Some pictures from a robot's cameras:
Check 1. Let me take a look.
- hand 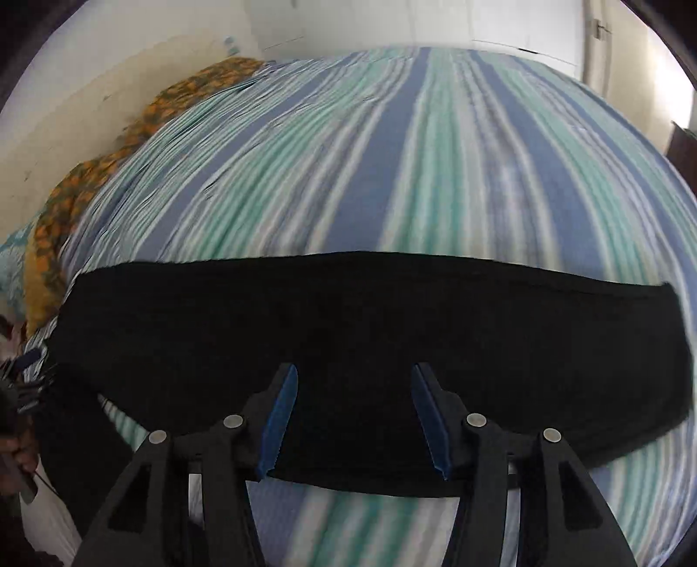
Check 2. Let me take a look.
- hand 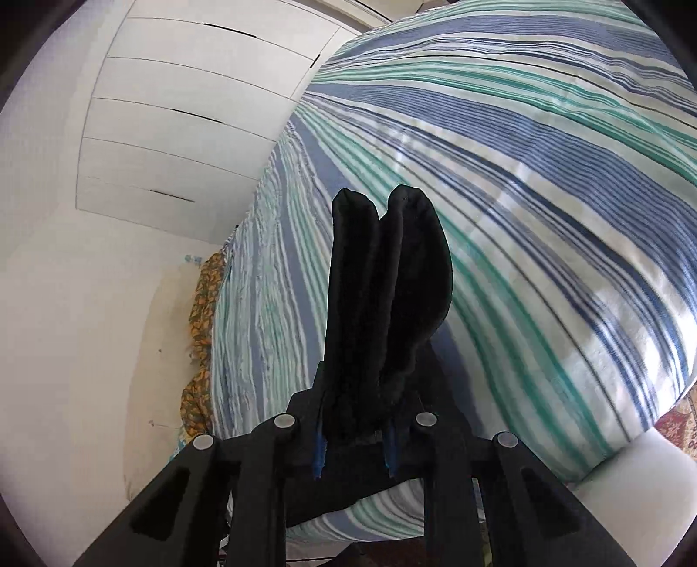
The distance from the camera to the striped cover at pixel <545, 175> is 16.7 cm.
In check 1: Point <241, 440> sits 6.6 cm from the camera.
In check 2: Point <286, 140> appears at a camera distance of 119.5 cm.
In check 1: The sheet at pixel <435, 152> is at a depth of 28.4 cm.
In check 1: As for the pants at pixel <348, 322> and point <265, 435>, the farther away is the pants at pixel <348, 322>.
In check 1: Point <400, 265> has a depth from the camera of 19.7 cm.
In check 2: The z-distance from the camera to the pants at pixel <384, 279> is 8.5 cm.
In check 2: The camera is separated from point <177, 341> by 129.7 cm.
